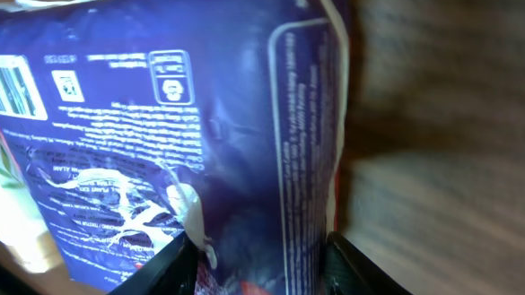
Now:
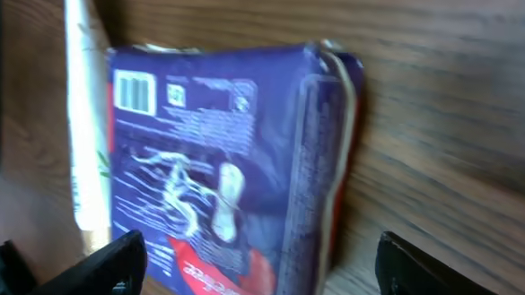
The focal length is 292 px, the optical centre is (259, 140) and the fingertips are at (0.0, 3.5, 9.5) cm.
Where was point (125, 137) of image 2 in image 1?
[24, 154]
